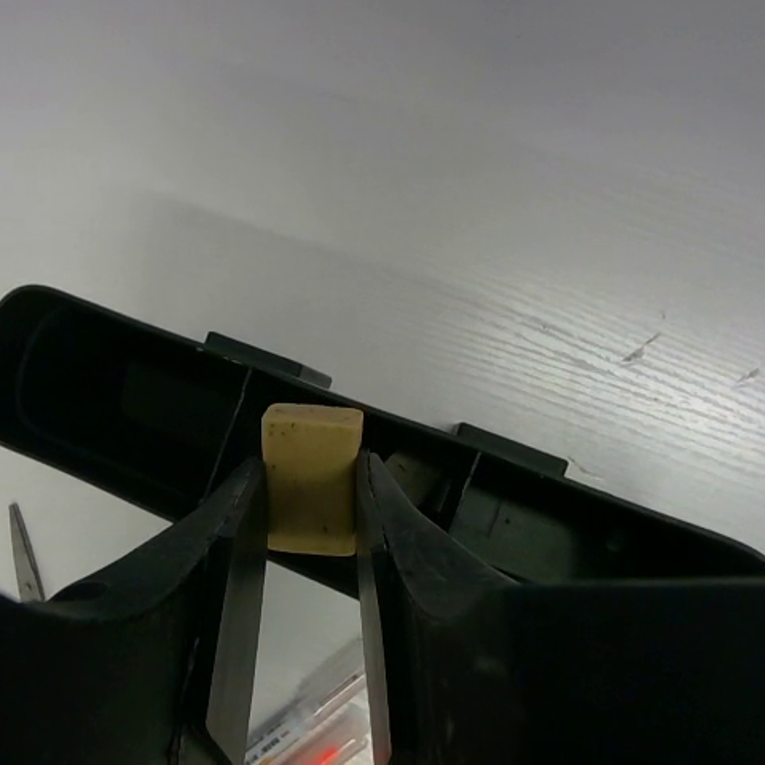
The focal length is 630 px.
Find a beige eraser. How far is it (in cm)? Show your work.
Position in the image: (308, 442)
Edges: (304, 552), (313, 405)
Span in pixels = √((313 - 304)² + (552 - 405)²) = 147 px
True span ≈ 3.4 cm
Depth = focal length · true span / span in pixels = 630 · 3.4 / 147 = 14.6 cm
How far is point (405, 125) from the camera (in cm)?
28.2
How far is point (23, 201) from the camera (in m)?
0.308
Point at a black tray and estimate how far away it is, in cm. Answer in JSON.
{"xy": [145, 413], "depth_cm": 28.3}
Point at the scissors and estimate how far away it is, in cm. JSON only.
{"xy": [29, 580], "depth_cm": 29.2}
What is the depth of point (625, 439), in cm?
25.9
